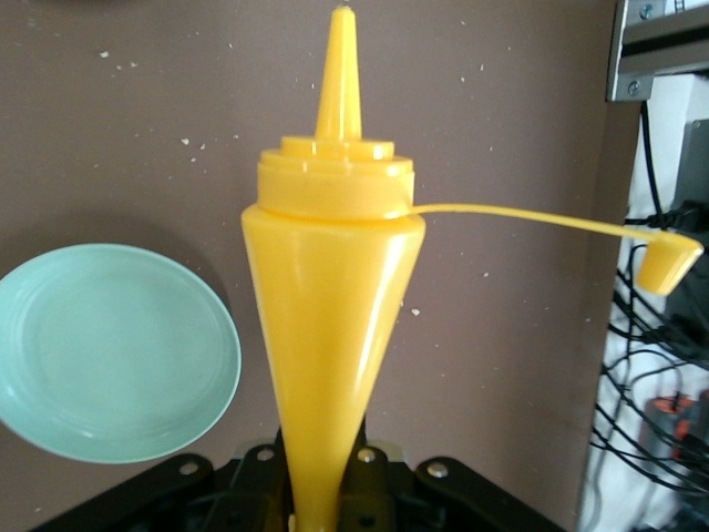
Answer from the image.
Between the surface at 573,202 and the yellow squeeze bottle at 332,333, how far is it? Answer in centimeters.
=> 39.9
Between the surface at 322,177 and the surface at 126,128, how far is it? Answer in centimeters.
=> 30.1
Between the surface at 418,425 and the surface at 536,134, how far is it? Answer in centimeters.
=> 31.4
Between the surface at 284,227 and the surface at 583,388, how far is it? Answer in centimeters.
=> 51.9
Say the depth of the yellow squeeze bottle at 332,333. Answer in centimeters.
=> 8.5
Compute the depth of the surface at 583,388 in camera coordinates. Answer in centimeters.
=> 49.3
Depth of the surface at 126,128 from the viewer? Answer in centimeters.
=> 31.6
